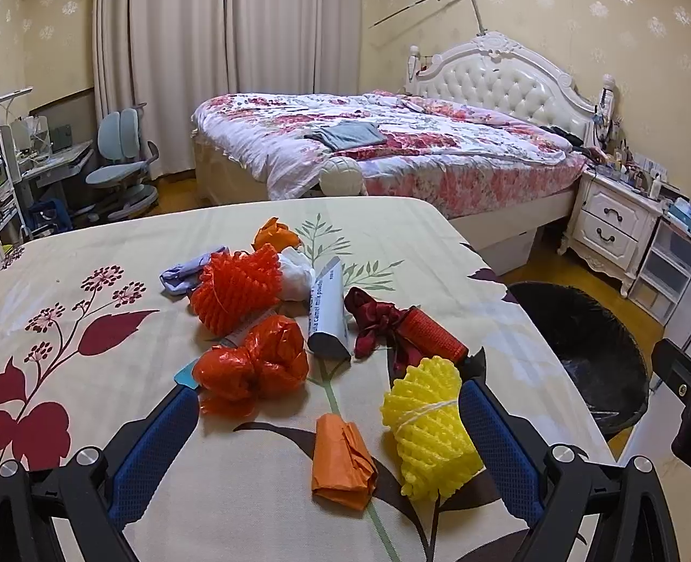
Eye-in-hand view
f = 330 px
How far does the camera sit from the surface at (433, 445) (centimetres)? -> 14.0 centimetres
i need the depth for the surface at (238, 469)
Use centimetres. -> 16.0 centimetres
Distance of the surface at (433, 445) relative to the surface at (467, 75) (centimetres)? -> 281.7 centimetres
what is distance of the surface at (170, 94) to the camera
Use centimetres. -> 212.8 centimetres
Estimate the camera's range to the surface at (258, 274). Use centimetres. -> 21.9 centimetres
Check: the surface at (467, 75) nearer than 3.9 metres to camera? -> Yep
